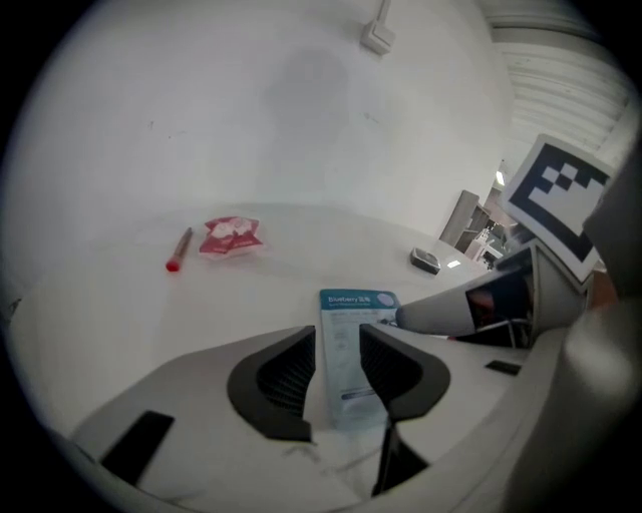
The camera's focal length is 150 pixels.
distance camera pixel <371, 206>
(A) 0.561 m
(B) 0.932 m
A
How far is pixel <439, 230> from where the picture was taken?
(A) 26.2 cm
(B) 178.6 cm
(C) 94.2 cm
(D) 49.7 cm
C
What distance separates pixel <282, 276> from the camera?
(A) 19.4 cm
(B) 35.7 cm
A
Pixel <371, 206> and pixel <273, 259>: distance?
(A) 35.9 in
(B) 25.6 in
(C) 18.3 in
C
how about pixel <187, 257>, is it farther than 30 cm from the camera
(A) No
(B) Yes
A
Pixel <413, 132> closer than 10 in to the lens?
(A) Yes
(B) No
B
